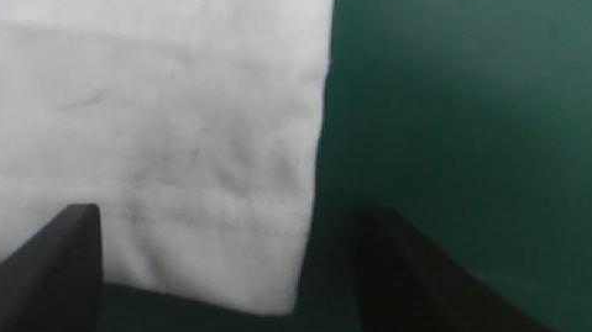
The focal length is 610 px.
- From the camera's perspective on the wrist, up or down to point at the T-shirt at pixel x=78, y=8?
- Should be up.
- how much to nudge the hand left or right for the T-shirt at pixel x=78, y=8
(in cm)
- 3.0 cm left.
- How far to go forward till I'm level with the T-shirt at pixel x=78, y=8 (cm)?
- Around 1.4 cm forward.
